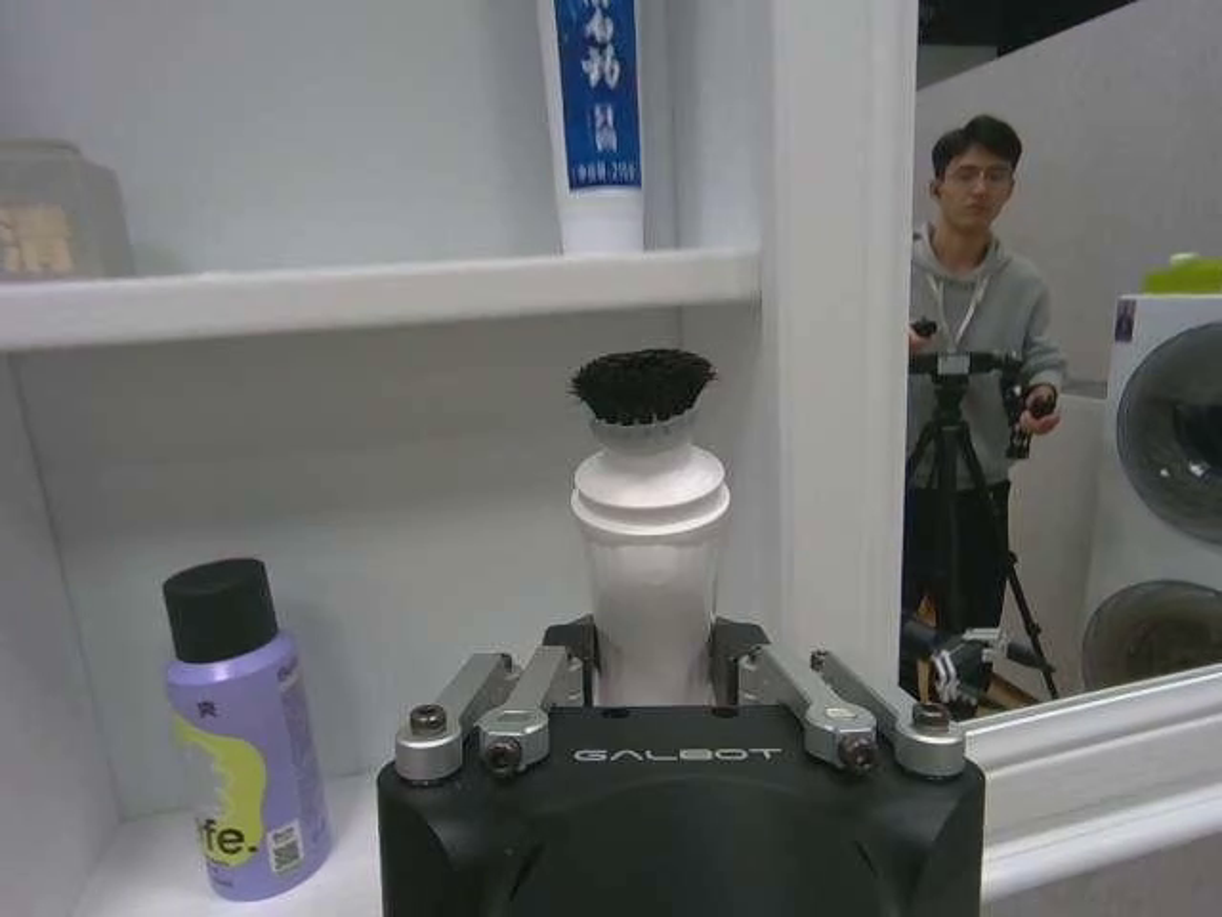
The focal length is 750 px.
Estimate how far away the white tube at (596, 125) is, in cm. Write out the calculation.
Actual size: about 3.3 cm
Edges: (550, 128), (640, 123)
Size in the image = sqrt((640 - 550)^2 + (128 - 123)^2) = 90 px
Depth = focal length * actual size / size in the image = 750 * 3.3 / 90 = 27.5 cm
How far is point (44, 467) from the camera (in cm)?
29.6
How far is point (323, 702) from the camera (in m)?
0.345
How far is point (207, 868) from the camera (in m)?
0.299
